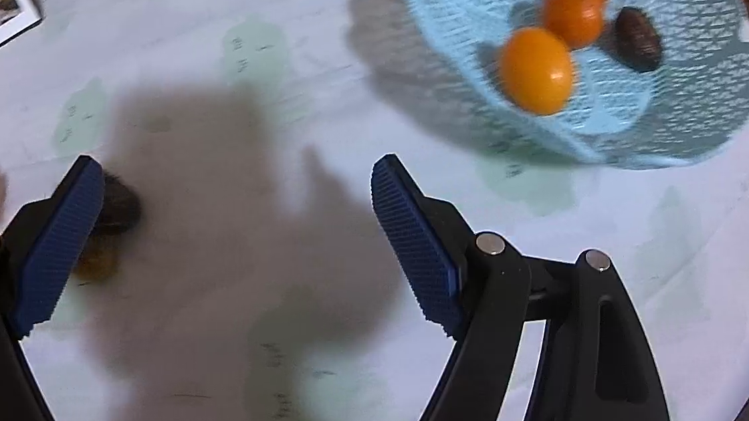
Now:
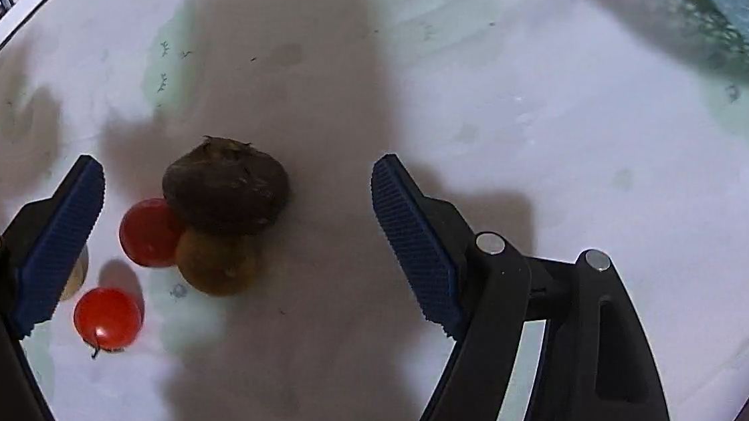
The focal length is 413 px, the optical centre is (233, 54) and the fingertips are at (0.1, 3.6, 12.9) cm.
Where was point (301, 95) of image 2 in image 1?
[162, 153]
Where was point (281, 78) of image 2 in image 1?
[151, 140]
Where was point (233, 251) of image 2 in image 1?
[95, 243]
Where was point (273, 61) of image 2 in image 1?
[149, 128]
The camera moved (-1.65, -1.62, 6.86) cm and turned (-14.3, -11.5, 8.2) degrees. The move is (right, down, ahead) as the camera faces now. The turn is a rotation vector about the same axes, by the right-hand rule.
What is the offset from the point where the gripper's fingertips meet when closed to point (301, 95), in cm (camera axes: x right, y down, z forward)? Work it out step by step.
Match in image 1: (162, 153)
Lens distortion: too large to triangulate
Depth: about 16.0 cm
Right of the camera = (x - centre x) * depth / focal length = (301 - 233) * 16.0 / 413 = 2.6 cm
Down from the camera = (y - centre y) * depth / focal length = (95 - 54) * 16.0 / 413 = 1.6 cm
From the fingertips = (right, down, depth) - fingertips = (2.6, 1.6, 16.0) - (0.1, 3.6, 12.9) = (2.5, -2.0, 3.1) cm
Is that point where the fingertips would close? no
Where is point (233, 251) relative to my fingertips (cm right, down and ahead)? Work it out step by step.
Match in image 1: (95, 243)
Lens distortion: too large to triangulate
Depth: about 12.1 cm
Right of the camera: about 0.0 cm
Down from the camera: about 6.3 cm
From the fingertips = (right, down, depth) - fingertips = (0.0, 6.3, 12.1) - (0.1, 3.6, 12.9) = (-0.1, 2.7, -0.8) cm
Is that point where the fingertips would close? no
